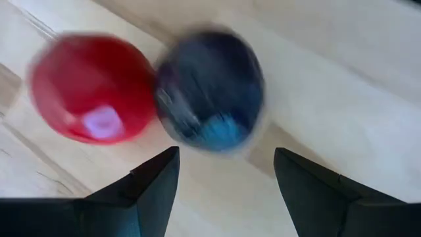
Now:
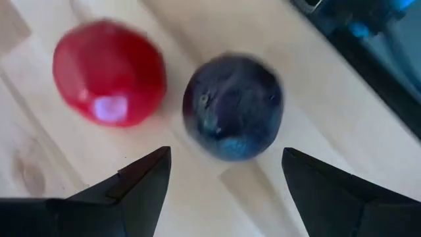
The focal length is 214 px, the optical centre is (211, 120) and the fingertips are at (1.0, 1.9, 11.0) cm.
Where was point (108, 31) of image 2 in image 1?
[73, 45]
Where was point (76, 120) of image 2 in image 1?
[84, 149]
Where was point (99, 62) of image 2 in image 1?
[72, 80]
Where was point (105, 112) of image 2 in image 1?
[99, 129]
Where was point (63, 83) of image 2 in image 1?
[47, 114]
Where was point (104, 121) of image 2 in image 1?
[104, 139]
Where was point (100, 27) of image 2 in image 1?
[65, 44]
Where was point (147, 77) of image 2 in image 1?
[128, 79]
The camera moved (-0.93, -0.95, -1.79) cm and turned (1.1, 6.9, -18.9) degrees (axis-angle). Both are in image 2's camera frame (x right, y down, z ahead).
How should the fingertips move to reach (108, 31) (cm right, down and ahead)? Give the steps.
In image 1: (73, 45)
Lens distortion: small
Corrected for the turn = (73, 45) rotated by (-1.1, -6.9, 18.9) degrees = (70, -4)
Parallax in x = 70 - 108 = -38 px
Pixels from centre = 70 - 211 = -141 px
Depth = (focal length * move right - pixels from centre * move ahead) / parallax = (214 * (-0.93) - (-141) * (-1.79)) / (-38) = (-199.02 - 252.39) / (-38) = -451.41 / (-38) = 11.9 cm
Right of the camera = (x - centre x) * depth / focal length = (108 - 211) * 11.9 / 214 = -5.7 cm
Down from the camera = (y - centre y) * depth / focal length = (31 - 120) * 11.9 / 214 = -4.9 cm
From the fingertips = (right, down, depth) - fingertips = (-5.7, -4.9, 11.9) - (1.0, 1.9, 11.0) = (-6.7, -6.8, 0.9) cm
Between the fingers? no
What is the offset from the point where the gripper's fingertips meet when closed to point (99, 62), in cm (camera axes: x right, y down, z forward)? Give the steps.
In image 1: (72, 80)
Lens distortion: small
Corrected for the turn = (72, 80) rotated by (-1.1, -6.9, 18.9) degrees = (56, 30)
Parallax in x = 56 - 99 = -43 px
Pixels from centre = 56 - 211 = -155 px
Depth = (focal length * move right - pixels from centre * move ahead) / parallax = (214 * (-0.93) - (-155) * (-1.79)) / (-43) = (-199.02 - 277.45) / (-43) = -476.47 / (-43) = 11.1 cm
Right of the camera = (x - centre x) * depth / focal length = (99 - 211) * 11.1 / 214 = -5.8 cm
Down from the camera = (y - centre y) * depth / focal length = (62 - 120) * 11.1 / 214 = -3.0 cm
From the fingertips = (right, down, depth) - fingertips = (-5.8, -3.0, 11.1) - (1.0, 1.9, 11.0) = (-6.8, -4.9, 0.1) cm
Between the fingers? no
